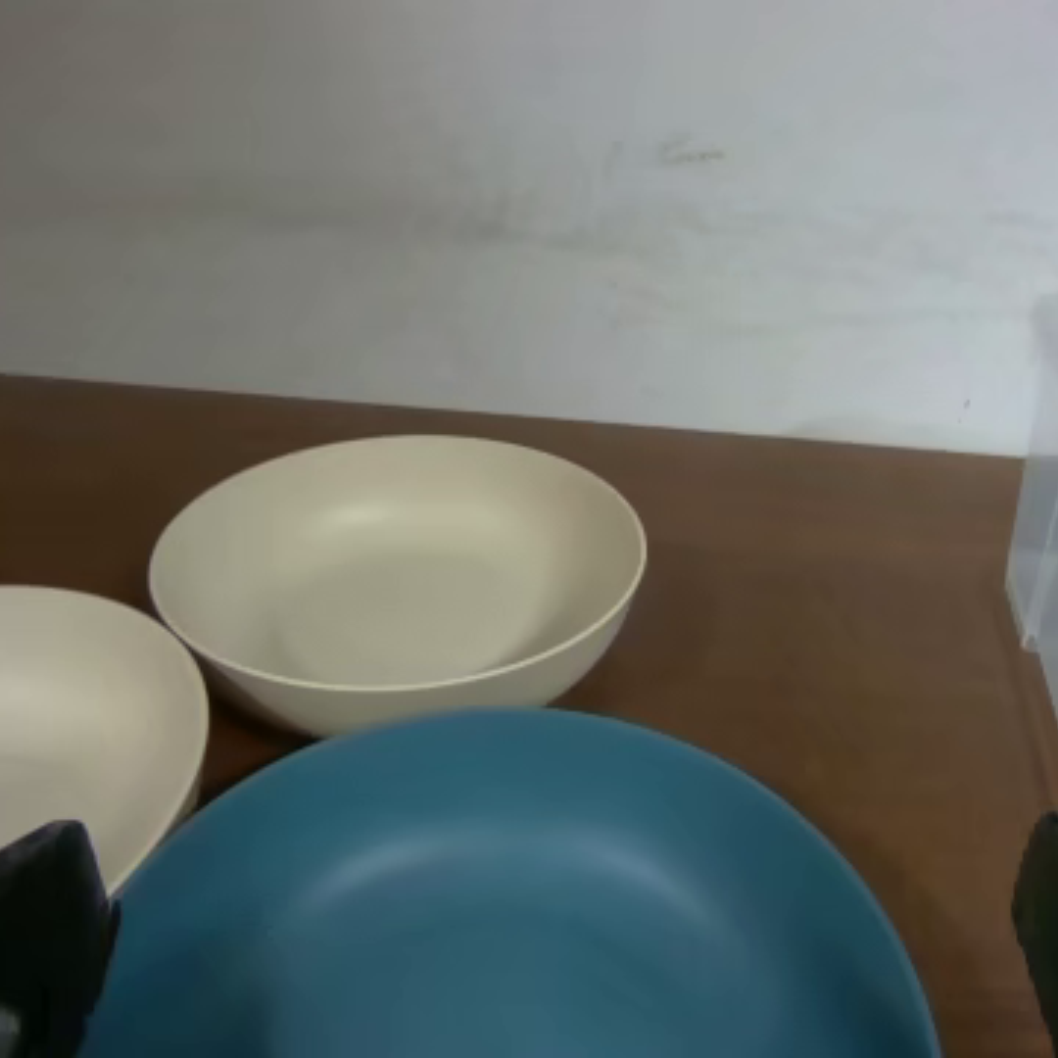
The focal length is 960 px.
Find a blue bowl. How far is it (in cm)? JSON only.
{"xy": [501, 883], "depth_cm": 29.3}
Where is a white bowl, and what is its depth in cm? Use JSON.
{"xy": [398, 577], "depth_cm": 45.6}
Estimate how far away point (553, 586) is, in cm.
43.3
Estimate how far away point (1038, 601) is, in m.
0.40
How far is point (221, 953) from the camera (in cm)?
25.4
